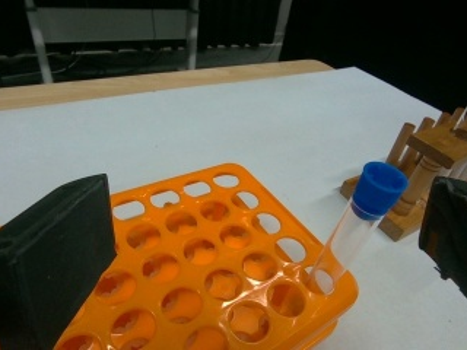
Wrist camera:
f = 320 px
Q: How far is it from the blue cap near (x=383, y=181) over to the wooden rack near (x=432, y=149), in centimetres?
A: approximately 13.4 cm
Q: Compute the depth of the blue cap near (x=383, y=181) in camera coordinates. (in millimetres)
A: approximately 116 mm
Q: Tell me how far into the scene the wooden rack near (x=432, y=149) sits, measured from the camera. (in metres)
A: approximately 0.220 m
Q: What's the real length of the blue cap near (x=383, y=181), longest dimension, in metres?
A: approximately 0.022 m
